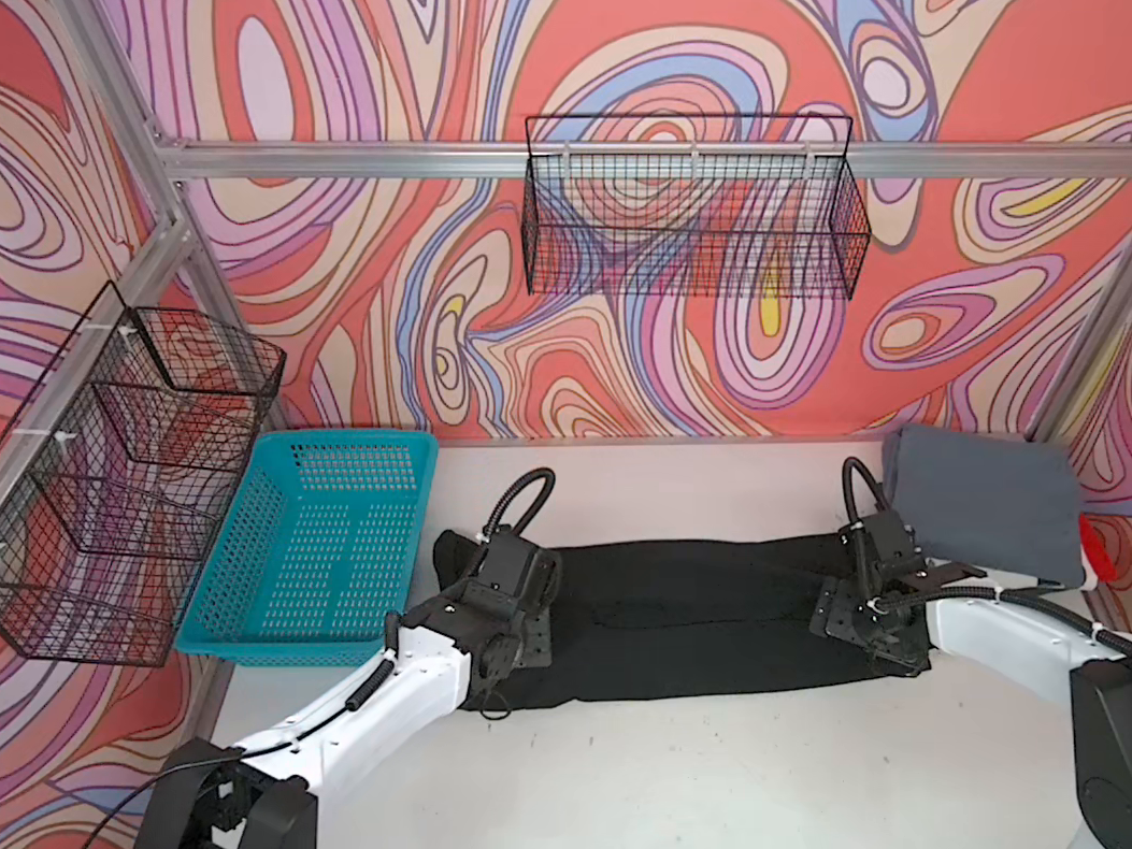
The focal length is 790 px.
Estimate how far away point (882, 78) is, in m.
0.898
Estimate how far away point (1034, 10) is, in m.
0.835
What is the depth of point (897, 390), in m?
1.227
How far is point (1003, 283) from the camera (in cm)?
107.9
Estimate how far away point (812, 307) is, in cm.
112.6
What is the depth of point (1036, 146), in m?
0.939
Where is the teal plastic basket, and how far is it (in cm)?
(307, 547), 111.2 cm
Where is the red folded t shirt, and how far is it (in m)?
(1095, 547), 1.130 m
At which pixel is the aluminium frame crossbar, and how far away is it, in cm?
(175, 158), 91.1 cm
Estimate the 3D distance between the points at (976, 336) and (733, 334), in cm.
35.6
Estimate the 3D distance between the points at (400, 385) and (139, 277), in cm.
38.4
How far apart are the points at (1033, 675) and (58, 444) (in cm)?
85.3
